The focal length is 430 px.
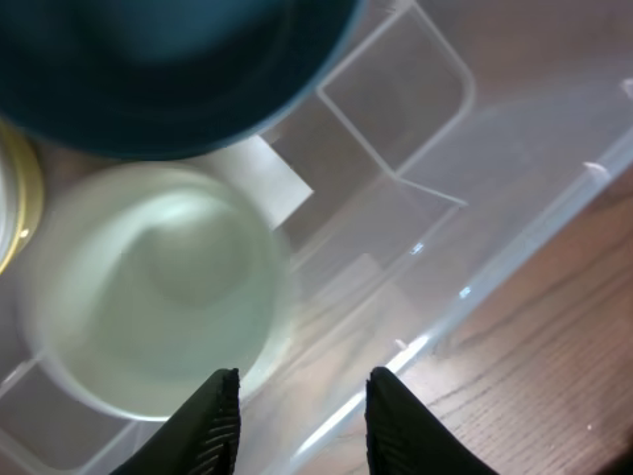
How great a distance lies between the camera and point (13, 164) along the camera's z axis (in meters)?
0.178

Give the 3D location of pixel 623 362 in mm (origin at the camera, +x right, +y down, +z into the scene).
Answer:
(212, 86, 305)

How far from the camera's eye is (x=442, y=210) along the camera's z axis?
0.270m

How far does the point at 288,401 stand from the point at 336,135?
0.556ft

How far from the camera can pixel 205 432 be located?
66 mm

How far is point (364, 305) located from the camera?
27.2cm

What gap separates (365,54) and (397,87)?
27mm

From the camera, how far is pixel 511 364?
0.293 meters

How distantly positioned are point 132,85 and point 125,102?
12 mm

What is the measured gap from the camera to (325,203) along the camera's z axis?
0.258 m

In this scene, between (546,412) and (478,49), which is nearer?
(478,49)

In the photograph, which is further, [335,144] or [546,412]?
[546,412]

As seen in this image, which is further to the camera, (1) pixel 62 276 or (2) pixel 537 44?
(2) pixel 537 44

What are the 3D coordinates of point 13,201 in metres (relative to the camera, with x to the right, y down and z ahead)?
(-0.132, -0.016, 0.178)

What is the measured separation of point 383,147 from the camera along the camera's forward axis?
0.849ft

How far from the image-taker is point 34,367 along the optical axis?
247 millimetres

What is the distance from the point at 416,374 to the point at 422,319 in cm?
3.7
